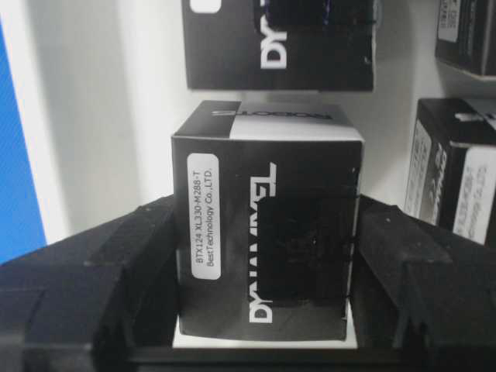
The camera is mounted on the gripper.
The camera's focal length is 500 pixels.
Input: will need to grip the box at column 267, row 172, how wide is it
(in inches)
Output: 1.8 inches.
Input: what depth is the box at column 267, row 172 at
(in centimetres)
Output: 12.0 centimetres.
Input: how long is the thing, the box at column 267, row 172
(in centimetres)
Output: 6.7 centimetres.
